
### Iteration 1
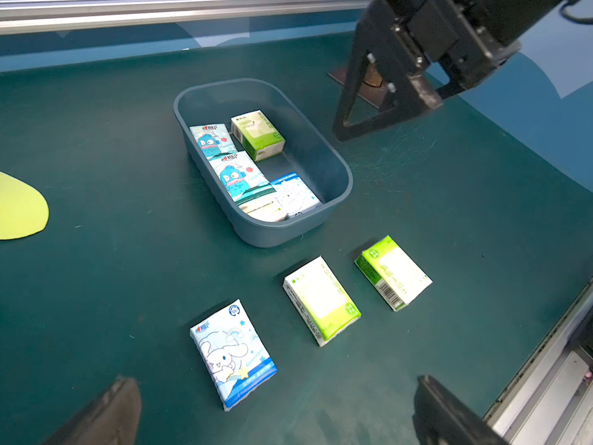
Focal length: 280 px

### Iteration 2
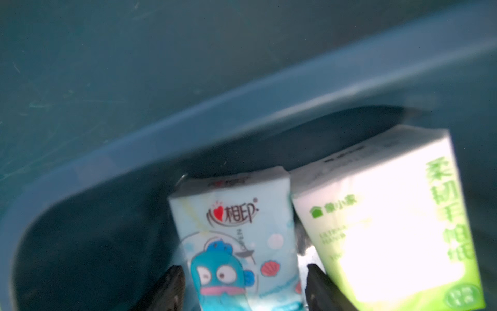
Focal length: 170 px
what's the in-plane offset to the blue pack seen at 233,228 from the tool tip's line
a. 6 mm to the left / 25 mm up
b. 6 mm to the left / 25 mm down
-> a

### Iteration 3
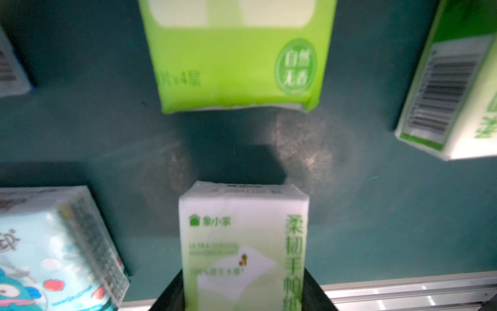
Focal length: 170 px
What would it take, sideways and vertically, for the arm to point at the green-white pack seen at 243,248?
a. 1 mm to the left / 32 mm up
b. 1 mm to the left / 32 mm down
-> a

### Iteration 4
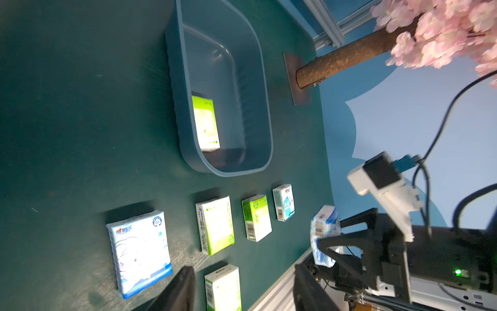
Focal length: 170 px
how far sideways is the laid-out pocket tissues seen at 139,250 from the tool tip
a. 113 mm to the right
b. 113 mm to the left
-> b
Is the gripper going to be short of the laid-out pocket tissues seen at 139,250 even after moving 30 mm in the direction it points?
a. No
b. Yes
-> b
